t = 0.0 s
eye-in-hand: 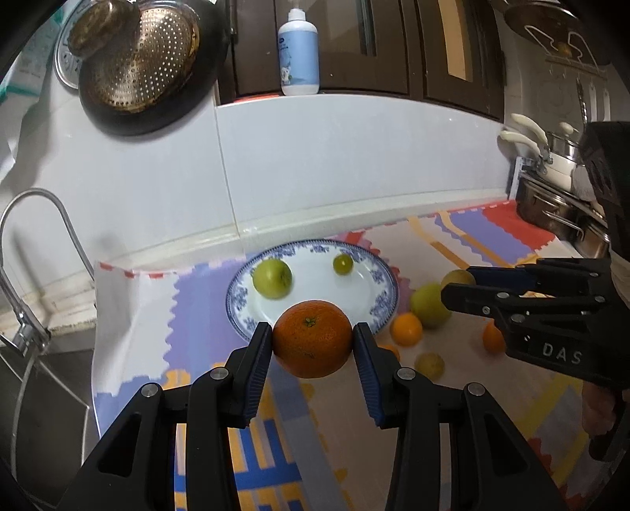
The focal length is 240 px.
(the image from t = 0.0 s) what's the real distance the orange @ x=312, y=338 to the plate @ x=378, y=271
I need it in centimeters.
23.9
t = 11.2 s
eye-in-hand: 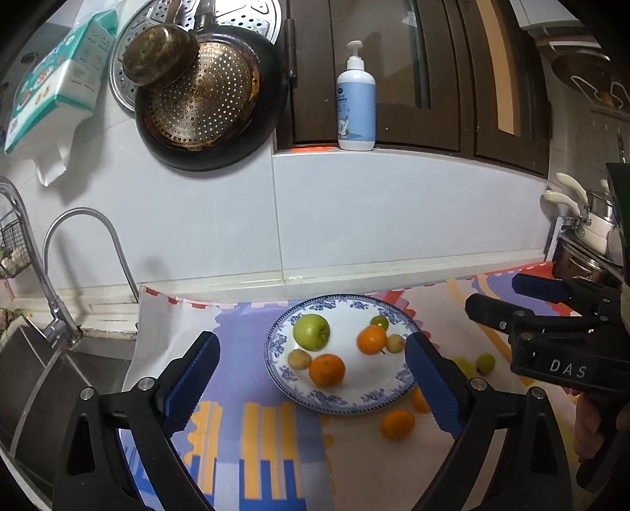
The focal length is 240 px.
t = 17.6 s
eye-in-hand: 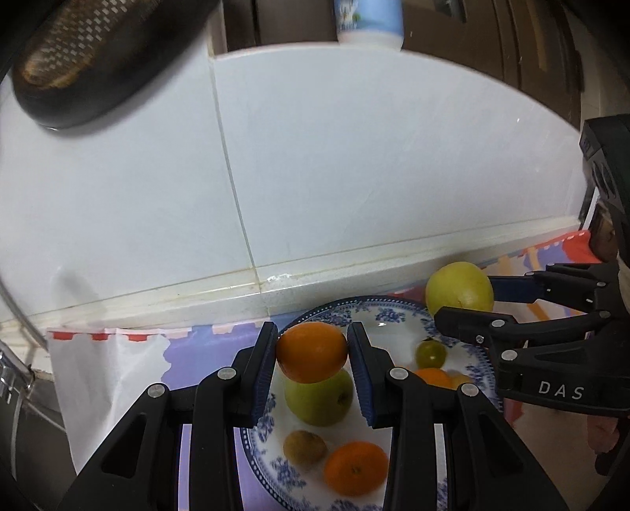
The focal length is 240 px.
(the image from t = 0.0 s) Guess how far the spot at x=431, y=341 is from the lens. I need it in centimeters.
23.4
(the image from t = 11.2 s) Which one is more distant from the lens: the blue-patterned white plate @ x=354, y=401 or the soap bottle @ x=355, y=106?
soap bottle
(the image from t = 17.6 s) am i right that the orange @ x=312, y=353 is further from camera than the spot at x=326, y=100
No
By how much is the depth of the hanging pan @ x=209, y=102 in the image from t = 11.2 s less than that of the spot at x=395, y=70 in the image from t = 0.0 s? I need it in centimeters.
11.1
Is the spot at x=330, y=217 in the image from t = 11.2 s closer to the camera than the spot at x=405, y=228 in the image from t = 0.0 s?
Yes
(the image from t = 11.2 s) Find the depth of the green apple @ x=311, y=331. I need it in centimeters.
29.9
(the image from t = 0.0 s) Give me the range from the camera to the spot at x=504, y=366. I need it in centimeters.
18.6
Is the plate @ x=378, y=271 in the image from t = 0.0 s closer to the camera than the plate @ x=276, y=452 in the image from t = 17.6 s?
No
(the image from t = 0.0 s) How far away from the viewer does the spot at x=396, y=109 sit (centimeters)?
32.7
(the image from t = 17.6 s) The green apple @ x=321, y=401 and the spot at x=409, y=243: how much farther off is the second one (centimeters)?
10.1
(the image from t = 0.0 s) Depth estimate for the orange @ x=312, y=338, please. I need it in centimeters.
10.1
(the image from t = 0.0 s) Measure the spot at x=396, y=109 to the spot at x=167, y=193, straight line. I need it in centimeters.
39.0
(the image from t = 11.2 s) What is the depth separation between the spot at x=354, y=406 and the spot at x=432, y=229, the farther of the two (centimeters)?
16.5
